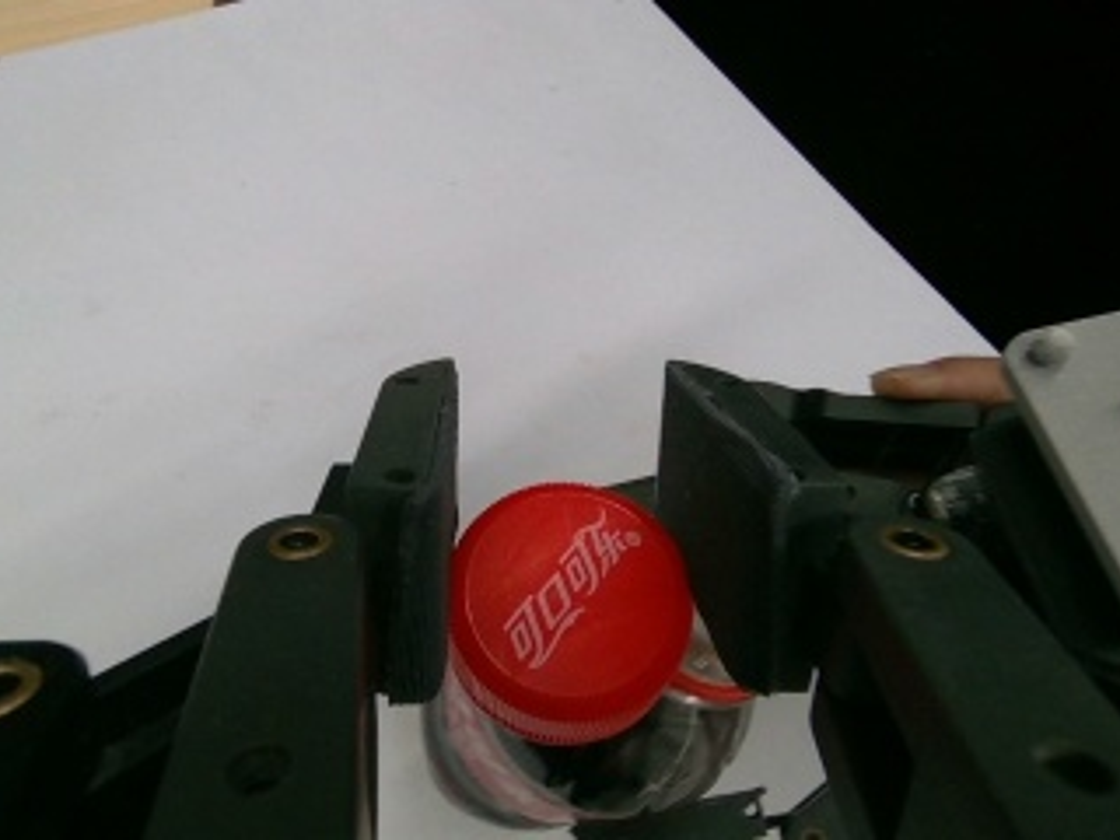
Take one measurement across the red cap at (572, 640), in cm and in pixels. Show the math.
Physical size ~ 3.1 cm
Edge pixels: (572, 484), (572, 747)
Size in the image = 747 - 484 = 263 px
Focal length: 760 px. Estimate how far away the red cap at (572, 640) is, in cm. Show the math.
Distance from the camera = focal length * physical size / size in the image = 760 * 3.1 / 263 = 9.0 cm
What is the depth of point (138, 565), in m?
0.273
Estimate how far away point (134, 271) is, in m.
0.321
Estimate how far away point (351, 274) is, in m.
0.353
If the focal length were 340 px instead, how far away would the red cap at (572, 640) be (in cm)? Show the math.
Distance from the camera = focal length * physical size / size in the image = 340 * 3.1 / 263 = 4.0 cm
